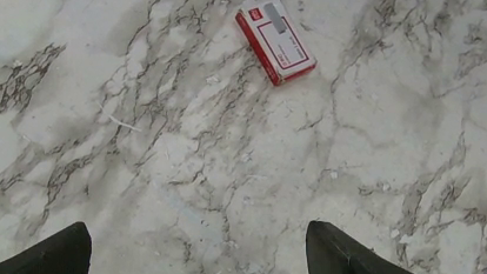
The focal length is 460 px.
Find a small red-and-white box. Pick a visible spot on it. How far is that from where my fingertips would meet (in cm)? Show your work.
Where the fingertips would meet: at (198, 232), depth: about 14.9 cm
Small red-and-white box: at (265, 21), depth: about 37.4 cm
Ahead = object depth - fingertip depth = 37.4 - 14.9 = 22.5 cm
Right of the fingertips: about 4.3 cm
Down from the fingertips: about -14.3 cm
Straight-line distance = sqrt(ahead^2 + right^2 + down^2) = sqrt(22.5^2 + 4.3^2 + (-14.3)^2) = 27.0 cm
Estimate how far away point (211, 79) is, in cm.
36.8
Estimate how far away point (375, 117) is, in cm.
39.1
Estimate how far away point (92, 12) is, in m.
0.36
